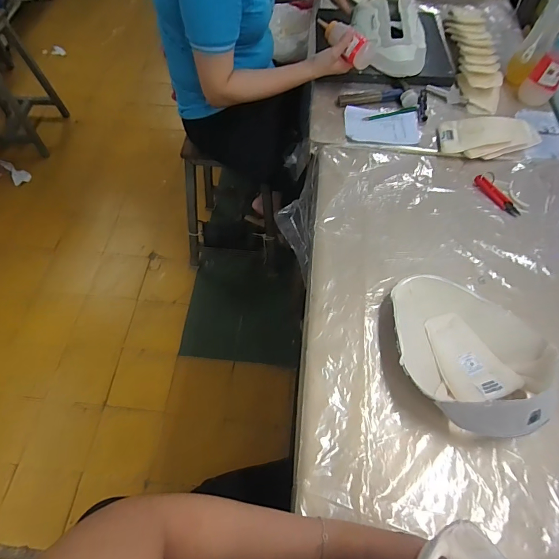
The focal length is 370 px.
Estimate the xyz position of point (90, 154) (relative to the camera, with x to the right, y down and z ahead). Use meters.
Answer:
(-0.900, -0.587, 1.783)

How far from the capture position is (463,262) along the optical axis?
2.054 ft

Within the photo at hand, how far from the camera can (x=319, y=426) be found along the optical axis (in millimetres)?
471

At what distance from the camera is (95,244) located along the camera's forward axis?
151.2 centimetres

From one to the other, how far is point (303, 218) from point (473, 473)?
57.6 cm

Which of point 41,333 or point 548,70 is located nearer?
point 548,70

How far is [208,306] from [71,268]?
1.893ft

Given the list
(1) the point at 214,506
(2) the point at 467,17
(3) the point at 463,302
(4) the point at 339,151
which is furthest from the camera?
(2) the point at 467,17

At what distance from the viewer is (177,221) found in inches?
61.91

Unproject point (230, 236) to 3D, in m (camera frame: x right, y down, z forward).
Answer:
(-0.183, -0.154, 1.384)

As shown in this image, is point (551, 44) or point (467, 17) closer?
point (551, 44)

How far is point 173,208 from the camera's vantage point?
1.616 metres

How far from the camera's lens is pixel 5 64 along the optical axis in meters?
2.033

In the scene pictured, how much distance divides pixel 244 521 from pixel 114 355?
1055 millimetres

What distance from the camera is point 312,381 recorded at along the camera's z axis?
0.506 meters

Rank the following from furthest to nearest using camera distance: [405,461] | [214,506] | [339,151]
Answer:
[339,151] → [405,461] → [214,506]

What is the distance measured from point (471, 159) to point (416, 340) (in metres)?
0.438

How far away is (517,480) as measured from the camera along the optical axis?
1.462 ft

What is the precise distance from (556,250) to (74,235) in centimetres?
157.8

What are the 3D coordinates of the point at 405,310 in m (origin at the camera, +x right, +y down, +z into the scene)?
(0.183, 0.047, 0.547)

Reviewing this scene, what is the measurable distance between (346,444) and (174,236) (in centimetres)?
124.7

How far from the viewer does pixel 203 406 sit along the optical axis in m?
1.170
